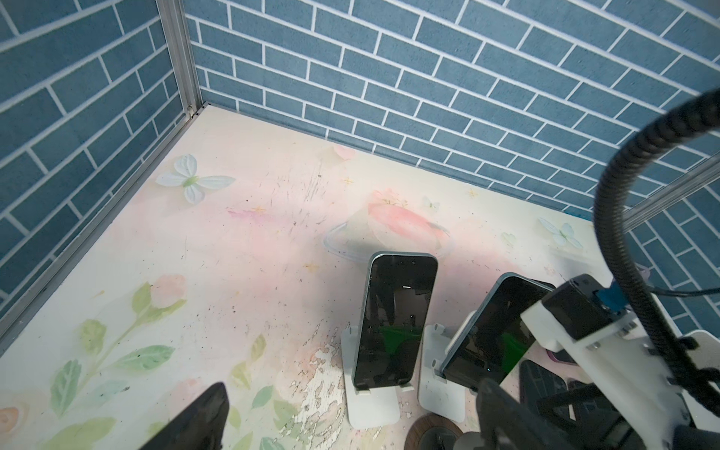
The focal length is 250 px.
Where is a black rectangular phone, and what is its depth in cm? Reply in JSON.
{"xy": [398, 319], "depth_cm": 25.6}
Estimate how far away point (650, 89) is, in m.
0.505
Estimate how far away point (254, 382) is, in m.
0.303
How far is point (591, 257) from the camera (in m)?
0.628
